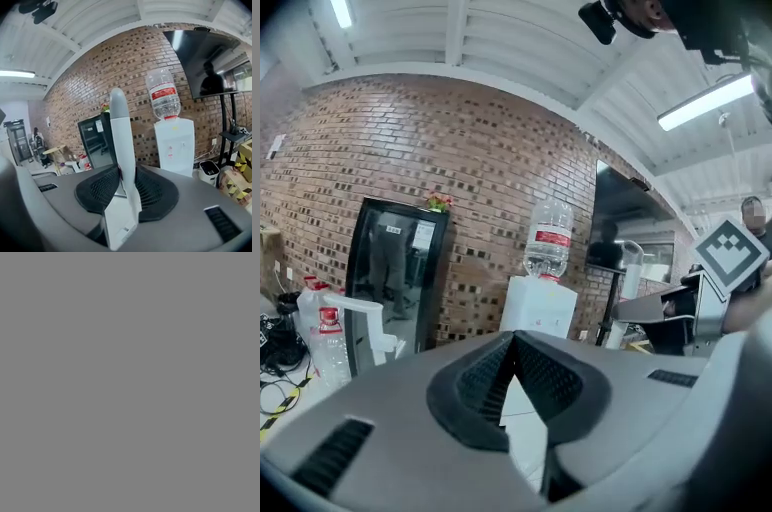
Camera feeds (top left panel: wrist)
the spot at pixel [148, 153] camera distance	107.4 cm
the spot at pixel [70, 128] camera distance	148.4 cm
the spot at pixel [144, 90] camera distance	92.5 cm
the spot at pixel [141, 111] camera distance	99.4 cm
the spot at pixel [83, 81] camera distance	116.8 cm
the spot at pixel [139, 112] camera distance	100.0 cm
